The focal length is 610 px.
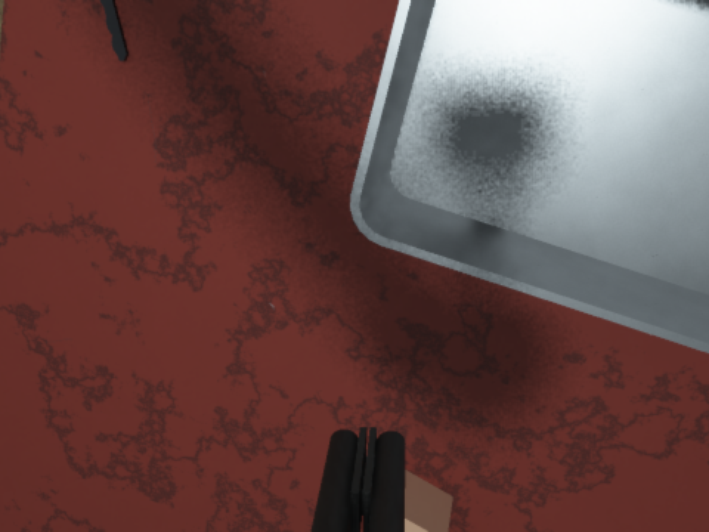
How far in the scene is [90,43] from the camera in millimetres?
319

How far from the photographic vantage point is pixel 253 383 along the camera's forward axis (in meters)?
0.370

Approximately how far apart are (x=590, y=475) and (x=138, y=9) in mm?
343

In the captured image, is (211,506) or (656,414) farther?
(211,506)

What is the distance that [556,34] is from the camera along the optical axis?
0.850 ft

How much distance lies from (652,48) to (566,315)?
13.2cm

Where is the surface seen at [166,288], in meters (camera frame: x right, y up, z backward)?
(-0.108, -0.013, -0.361)

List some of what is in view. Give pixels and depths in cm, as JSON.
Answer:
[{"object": "bin", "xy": [643, 166], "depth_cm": 26.8}, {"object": "block", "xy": [426, 506], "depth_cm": 34.7}]

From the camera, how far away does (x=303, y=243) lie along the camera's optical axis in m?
0.328

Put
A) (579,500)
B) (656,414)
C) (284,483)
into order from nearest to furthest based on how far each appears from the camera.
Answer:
(656,414), (579,500), (284,483)

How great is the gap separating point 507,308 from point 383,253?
2.79 inches

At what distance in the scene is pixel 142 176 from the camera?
33.8 cm

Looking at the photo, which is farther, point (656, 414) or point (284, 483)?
point (284, 483)

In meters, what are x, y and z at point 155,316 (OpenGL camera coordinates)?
(-0.117, -0.030, -0.370)

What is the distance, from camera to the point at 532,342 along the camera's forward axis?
1.035ft

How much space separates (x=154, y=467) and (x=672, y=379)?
32.6cm

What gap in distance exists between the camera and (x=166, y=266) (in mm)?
355

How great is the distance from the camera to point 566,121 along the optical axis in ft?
0.887
